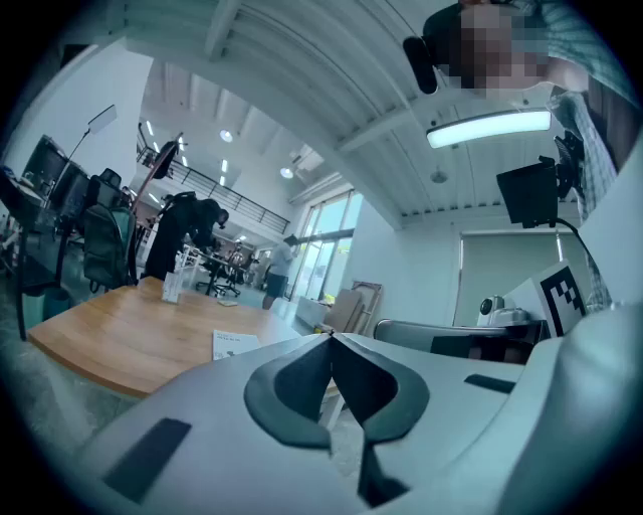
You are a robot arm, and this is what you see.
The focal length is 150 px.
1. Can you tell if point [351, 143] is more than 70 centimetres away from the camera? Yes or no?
yes
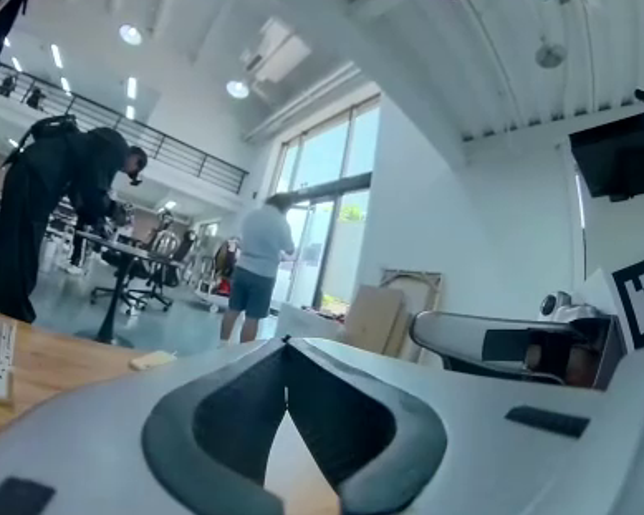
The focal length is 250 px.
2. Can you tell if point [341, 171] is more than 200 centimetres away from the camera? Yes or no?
yes
